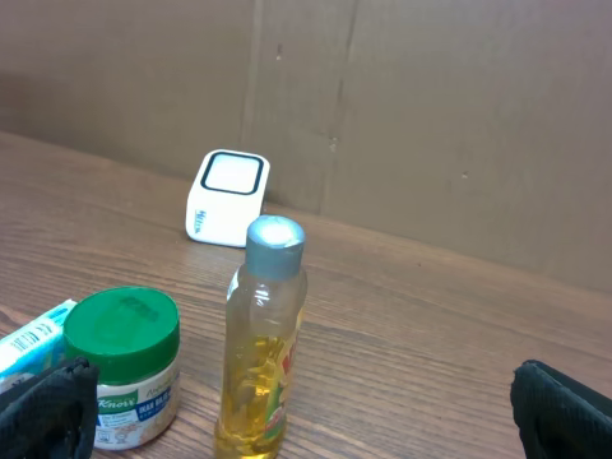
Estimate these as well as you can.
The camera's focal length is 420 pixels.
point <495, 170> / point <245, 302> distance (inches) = 18.1
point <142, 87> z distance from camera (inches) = 27.1
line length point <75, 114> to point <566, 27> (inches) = 30.6
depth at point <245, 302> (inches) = 8.7
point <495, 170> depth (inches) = 21.9
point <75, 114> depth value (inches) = 29.7
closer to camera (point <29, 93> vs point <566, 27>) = point <566, 27>
